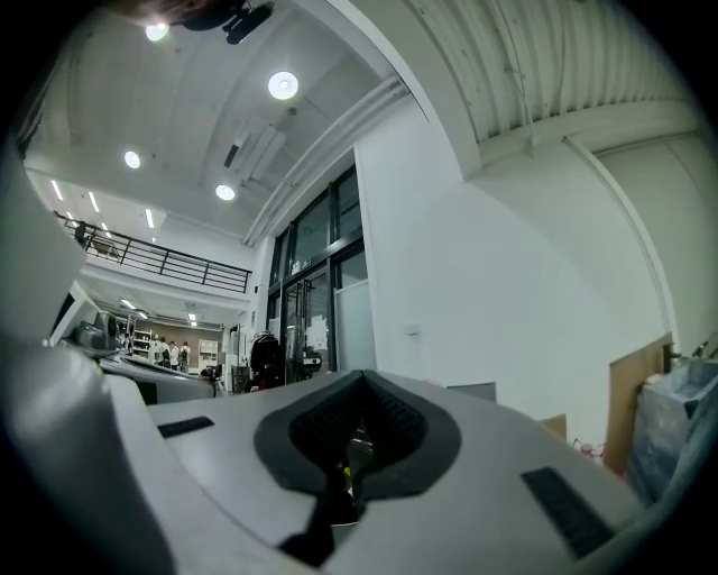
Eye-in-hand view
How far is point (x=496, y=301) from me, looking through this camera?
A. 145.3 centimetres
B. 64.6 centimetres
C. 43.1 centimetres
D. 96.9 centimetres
D. 96.9 centimetres
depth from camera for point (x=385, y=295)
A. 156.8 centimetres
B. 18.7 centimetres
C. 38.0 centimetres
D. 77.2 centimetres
A. 156.8 centimetres
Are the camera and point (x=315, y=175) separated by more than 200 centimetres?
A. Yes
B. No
A. Yes
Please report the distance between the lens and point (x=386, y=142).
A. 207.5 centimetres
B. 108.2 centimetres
A. 207.5 centimetres
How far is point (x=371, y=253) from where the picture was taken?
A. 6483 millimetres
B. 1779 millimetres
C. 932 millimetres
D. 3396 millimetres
B. 1779 millimetres
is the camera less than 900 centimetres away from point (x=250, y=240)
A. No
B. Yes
B. Yes
